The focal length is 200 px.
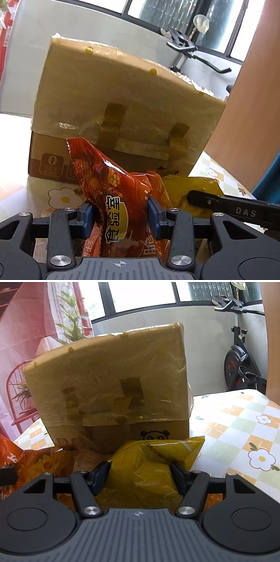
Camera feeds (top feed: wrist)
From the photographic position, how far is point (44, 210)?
24.9cm

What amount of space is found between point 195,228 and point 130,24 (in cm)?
178.7

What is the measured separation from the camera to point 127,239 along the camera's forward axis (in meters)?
0.122

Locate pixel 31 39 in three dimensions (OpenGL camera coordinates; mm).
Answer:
(-806, 796, -1271)

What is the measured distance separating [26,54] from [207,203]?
1.624 m

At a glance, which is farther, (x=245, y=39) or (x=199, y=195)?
(x=245, y=39)

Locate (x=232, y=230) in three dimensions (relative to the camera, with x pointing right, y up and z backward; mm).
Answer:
(45, -42, -82)

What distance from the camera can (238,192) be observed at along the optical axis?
1.740 feet

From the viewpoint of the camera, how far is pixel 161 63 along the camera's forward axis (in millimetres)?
1821

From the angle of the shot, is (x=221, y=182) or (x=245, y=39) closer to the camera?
(x=221, y=182)

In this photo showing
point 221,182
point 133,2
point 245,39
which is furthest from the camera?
point 133,2

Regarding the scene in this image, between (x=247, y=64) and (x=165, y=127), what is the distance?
56.7 cm

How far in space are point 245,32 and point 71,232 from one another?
188.4cm

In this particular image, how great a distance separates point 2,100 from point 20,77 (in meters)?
0.239

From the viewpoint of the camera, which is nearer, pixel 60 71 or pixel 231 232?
pixel 231 232

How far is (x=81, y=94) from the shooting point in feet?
0.835

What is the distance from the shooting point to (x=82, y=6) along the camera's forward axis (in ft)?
4.554

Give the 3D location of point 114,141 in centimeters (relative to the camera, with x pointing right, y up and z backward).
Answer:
(-3.6, -0.2, -29.5)

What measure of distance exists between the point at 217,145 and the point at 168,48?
1.342 meters

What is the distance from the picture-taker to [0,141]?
338 millimetres

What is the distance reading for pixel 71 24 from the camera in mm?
1354

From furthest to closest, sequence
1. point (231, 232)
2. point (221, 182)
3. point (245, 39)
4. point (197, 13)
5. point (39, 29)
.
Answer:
1. point (197, 13)
2. point (245, 39)
3. point (39, 29)
4. point (221, 182)
5. point (231, 232)

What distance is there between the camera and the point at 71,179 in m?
0.315
